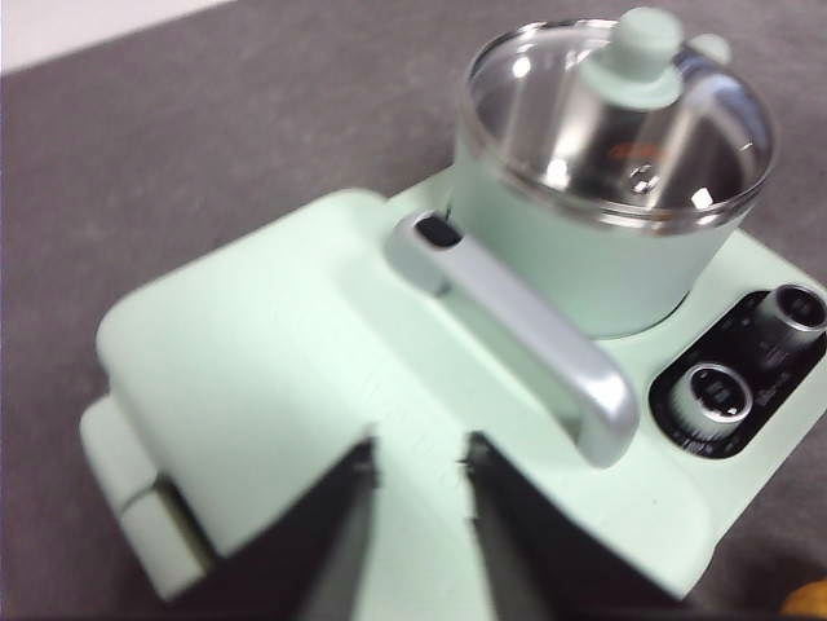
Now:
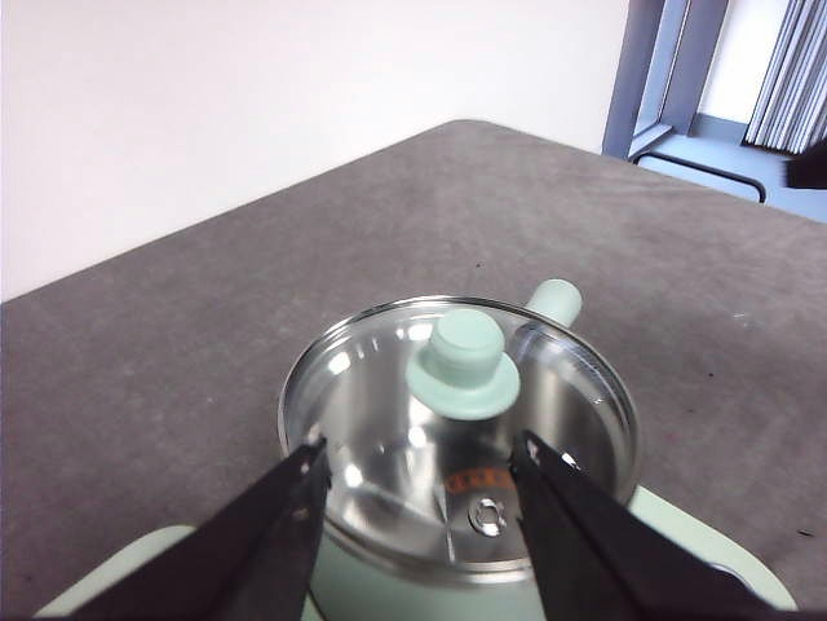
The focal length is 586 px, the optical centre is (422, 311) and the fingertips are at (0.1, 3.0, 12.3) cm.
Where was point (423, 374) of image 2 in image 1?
[597, 68]
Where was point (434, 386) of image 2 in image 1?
[607, 78]
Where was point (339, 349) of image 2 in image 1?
[523, 54]
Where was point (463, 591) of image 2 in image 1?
[603, 231]
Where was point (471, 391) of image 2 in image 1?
[637, 85]
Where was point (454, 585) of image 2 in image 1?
[600, 222]
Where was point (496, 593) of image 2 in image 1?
[623, 236]
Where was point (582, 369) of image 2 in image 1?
[720, 108]
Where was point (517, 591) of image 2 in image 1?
[636, 237]
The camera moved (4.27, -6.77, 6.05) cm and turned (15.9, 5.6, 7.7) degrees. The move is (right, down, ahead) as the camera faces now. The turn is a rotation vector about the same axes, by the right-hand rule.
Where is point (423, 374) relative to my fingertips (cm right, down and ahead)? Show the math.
In image 1: (597, 68)
Lens distortion: small
Corrected for the turn = (597, 68) rotated by (-15.9, -5.6, -7.7) degrees = (505, 230)
Shift in y = 230 - 374 = -144 px
Pixels from centre = 230 - 311 = -81 px
Depth = (focal length · move down - pixels from centre · move ahead) / shift = (586 · (-6.77) - (-81) · 6.05) / (-144) = (-3967.22 - (-490.05)) / (-144) = -3477.17 / (-144) = 24.1 cm
Right of the camera = (x - centre x) · depth / focal length = (423 - 422) · 24.1 / 586 = 0.0 cm
Down from the camera = (y - centre y) · depth / focal length = (374 - 311) · 24.1 / 586 = 2.6 cm
From the fingertips = (right, down, depth) - fingertips = (0.0, 2.6, 24.1) - (0.1, 3.0, 12.3) = (-0.1, -0.4, 11.8) cm
Would the fingertips close on that exact spot? no
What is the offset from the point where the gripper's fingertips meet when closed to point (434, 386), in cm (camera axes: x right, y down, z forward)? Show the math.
In image 1: (607, 78)
Lens distortion: small
Corrected for the turn = (607, 78) rotated by (-15.9, -5.6, -7.7) degrees = (516, 238)
Shift in y = 238 - 386 = -148 px
Pixels from centre = 238 - 311 = -73 px
Depth = (focal length · move down - pixels from centre · move ahead) / shift = (586 · (-6.77) - (-73) · 6.05) / (-148) = (-3967.22 - (-441.65)) / (-148) = -3525.57 / (-148) = 23.8 cm
Right of the camera = (x - centre x) · depth / focal length = (434 - 422) · 23.8 / 586 = 0.5 cm
Down from the camera = (y - centre y) · depth / focal length = (386 - 311) · 23.8 / 586 = 3.0 cm
From the fingertips = (right, down, depth) - fingertips = (0.5, 3.0, 23.8) - (0.1, 3.0, 12.3) = (0.4, 0.0, 11.5) cm
Would the fingertips close on that exact spot? no
